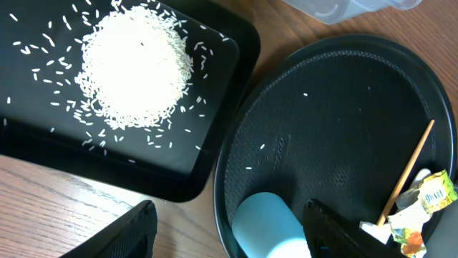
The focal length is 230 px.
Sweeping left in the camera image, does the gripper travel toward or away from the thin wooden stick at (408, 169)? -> away from
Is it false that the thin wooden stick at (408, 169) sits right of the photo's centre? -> no
